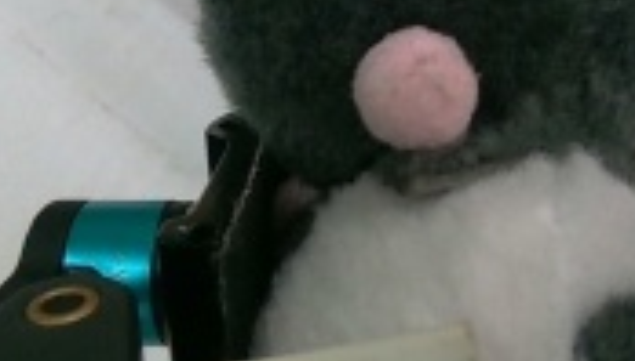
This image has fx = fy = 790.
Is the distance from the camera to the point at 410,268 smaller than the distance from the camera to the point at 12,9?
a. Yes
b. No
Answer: a.
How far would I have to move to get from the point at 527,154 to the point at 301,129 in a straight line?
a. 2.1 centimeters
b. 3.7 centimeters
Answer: a.
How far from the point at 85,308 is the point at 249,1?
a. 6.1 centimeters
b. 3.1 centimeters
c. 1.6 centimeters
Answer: b.
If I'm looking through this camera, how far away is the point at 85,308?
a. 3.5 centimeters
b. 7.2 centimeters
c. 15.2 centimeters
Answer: b.
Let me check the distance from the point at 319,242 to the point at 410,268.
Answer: 1.3 centimeters.
